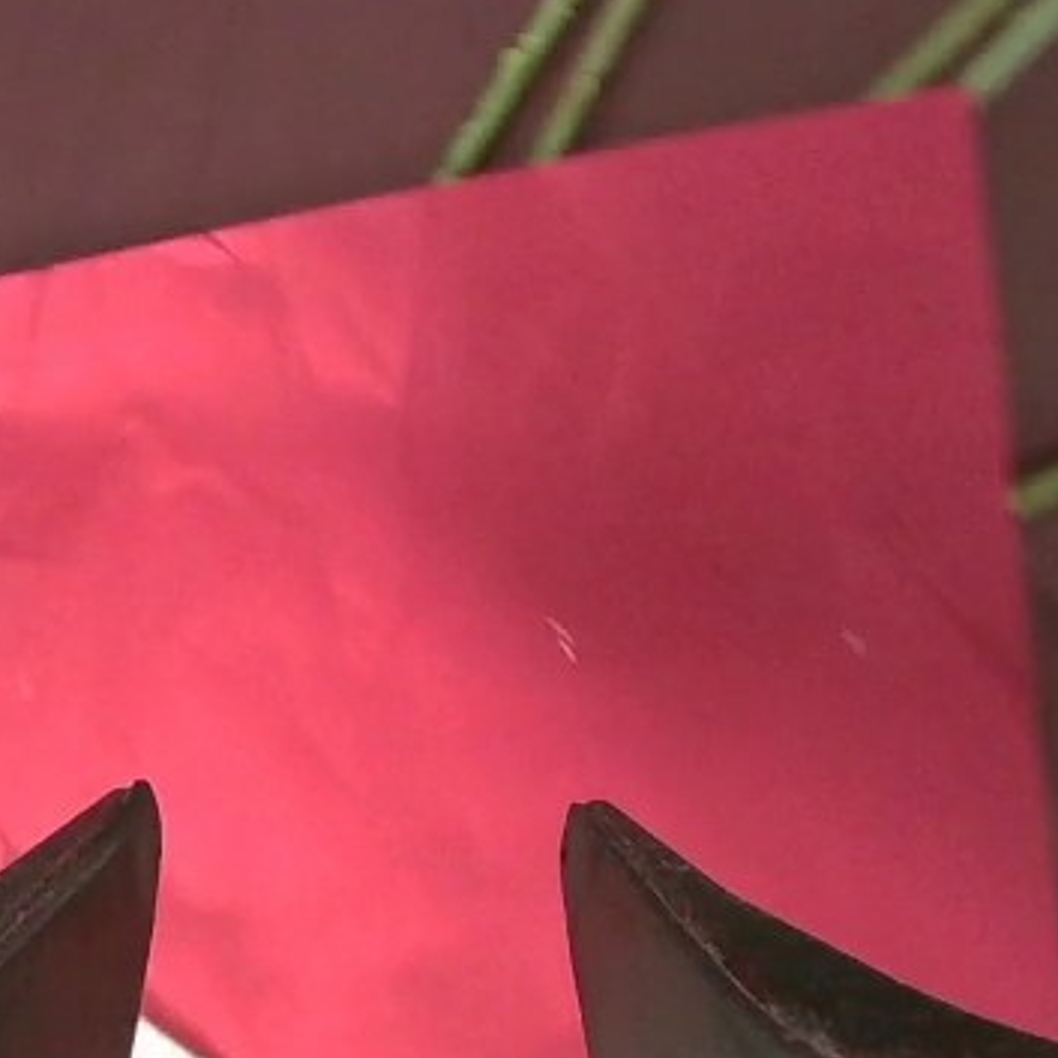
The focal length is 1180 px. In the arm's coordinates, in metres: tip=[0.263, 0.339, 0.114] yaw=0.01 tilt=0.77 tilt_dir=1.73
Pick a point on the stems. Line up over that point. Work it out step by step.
Stems: pixel (520, 58)
Spot straight below the gripper: (423, 732)
Error right in the image ≈ 0.016 m
Error up in the image ≈ 0.129 m
Image right, in the arm's axes = (cos(yaw), sin(yaw)) = (cos(0.01), sin(0.01)) = (1.000, 0.010)
Image up, in the arm's axes = (-sin(yaw), cos(yaw)) = (-0.010, 1.000)
Move = error right × image right + error up × image up = 0.016 × (1.000, 0.010) + 0.129 × (-0.010, 1.000) = (0.015, 0.129) m
New position = tip + move = (0.263, 0.339) + (0.015, 0.129) = (0.278, 0.468) m
Length of the move = √(0.015² + 0.129²) = 0.130 m
Lined up already (within 0.02 m)? 0.130 ≥ 0.02, so no
